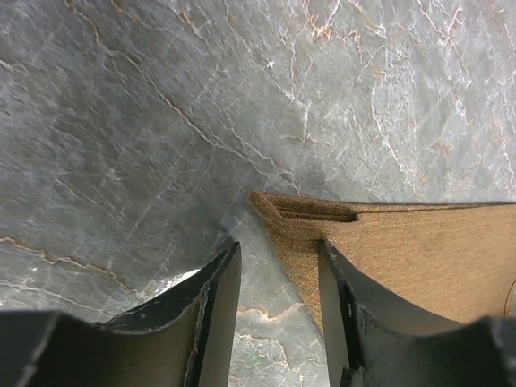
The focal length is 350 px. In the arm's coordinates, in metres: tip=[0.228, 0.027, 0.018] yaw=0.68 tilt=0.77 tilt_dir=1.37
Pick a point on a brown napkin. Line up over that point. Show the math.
Brown napkin: pixel (452, 259)
Going straight down, the gripper lands at: (260, 238)
Gap right in the image ≈ 0.194 m
Gap up in the image ≈ -0.086 m
Image right, in the arm's axes = (cos(yaw), sin(yaw)) = (cos(0.68), sin(0.68)) = (0.778, 0.629)
Image up, in the arm's axes = (-sin(yaw), cos(yaw)) = (-0.629, 0.778)
Move = gap right · image right + gap up · image up = 0.194 · (0.778, 0.629) + (-0.086) · (-0.629, 0.778) = (0.205, 0.055) m
Goal = tip + move = (0.228, 0.027) + (0.205, 0.055) = (0.433, 0.082) m
Distance to move = √(0.205² + 0.055²) = 0.212 m
Already lined up (within 0.02 m)? 0.212 ≥ 0.02, so no
